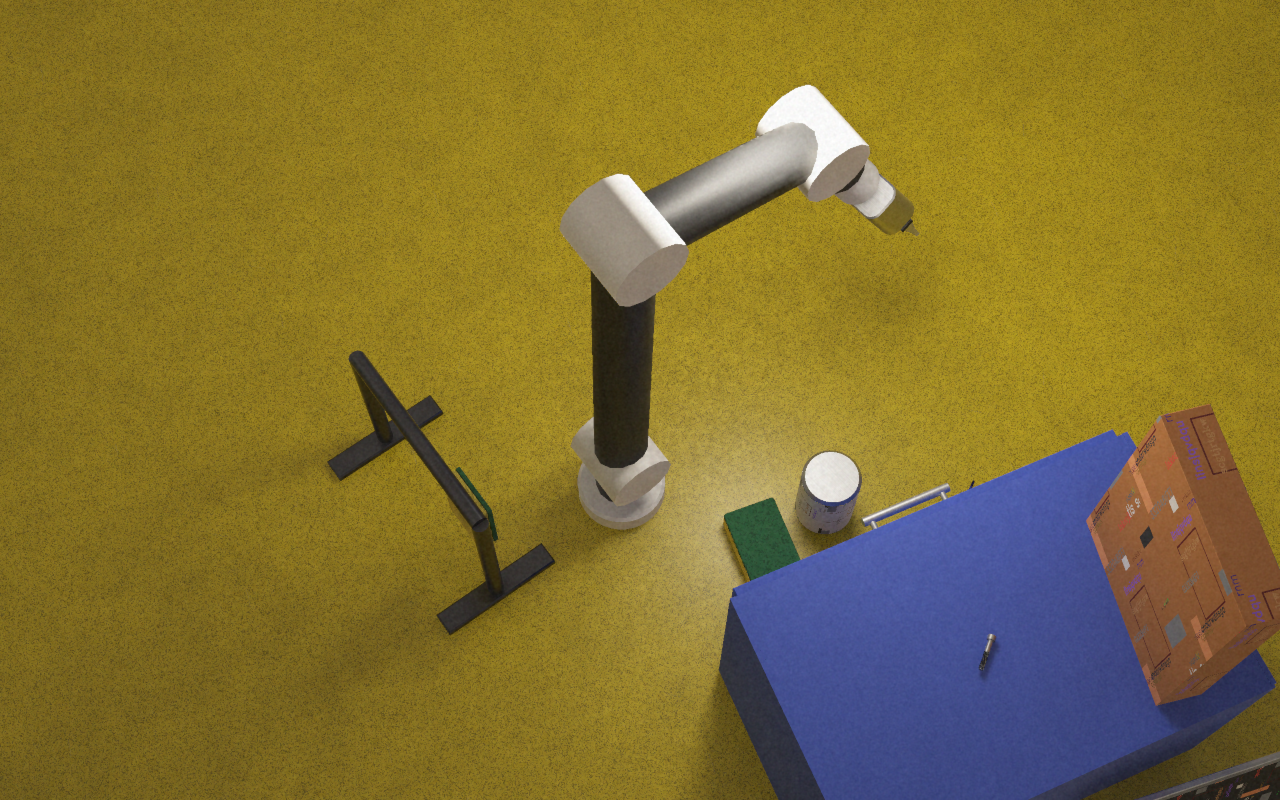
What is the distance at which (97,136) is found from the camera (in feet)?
7.924

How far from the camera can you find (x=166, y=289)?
2.316 m

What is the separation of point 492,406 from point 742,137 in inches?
21.14

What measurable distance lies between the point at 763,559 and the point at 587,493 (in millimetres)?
237

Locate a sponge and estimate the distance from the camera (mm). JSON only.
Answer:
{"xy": [760, 538], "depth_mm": 2137}

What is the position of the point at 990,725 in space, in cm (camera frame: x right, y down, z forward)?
(36.5, 33.9, 177.4)

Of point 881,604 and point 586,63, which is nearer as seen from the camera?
point 881,604

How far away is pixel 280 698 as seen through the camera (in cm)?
208.7

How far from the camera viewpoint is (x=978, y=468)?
220.8cm

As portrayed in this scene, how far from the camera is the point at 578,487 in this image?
2.165 metres

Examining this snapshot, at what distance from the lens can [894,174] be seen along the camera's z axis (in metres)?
2.388

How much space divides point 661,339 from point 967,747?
2.458ft

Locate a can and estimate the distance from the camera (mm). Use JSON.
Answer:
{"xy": [827, 492], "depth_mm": 2078}

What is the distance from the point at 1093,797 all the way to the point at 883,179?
780 mm

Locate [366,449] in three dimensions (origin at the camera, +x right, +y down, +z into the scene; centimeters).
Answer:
(-35.4, 6.4, 220.7)

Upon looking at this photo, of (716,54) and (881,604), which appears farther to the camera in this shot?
(716,54)

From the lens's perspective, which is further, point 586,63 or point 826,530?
point 586,63

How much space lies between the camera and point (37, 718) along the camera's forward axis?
2077 mm

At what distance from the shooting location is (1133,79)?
8.044ft
